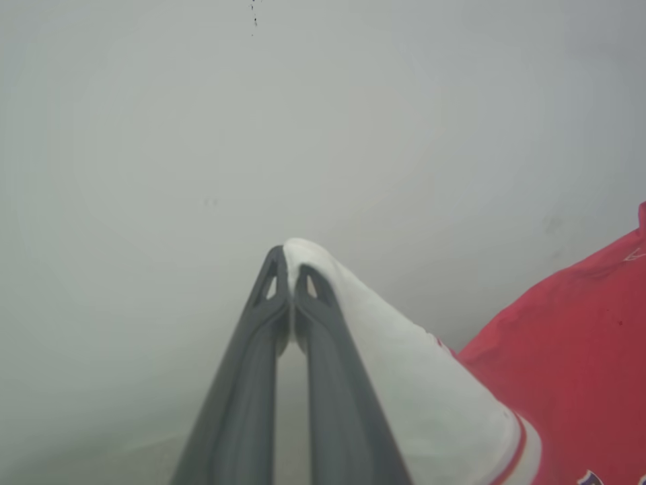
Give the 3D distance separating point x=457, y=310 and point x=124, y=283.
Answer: 0.625 m
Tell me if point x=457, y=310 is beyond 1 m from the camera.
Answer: no
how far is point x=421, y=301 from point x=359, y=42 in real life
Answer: 0.477 m
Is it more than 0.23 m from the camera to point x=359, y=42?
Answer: yes
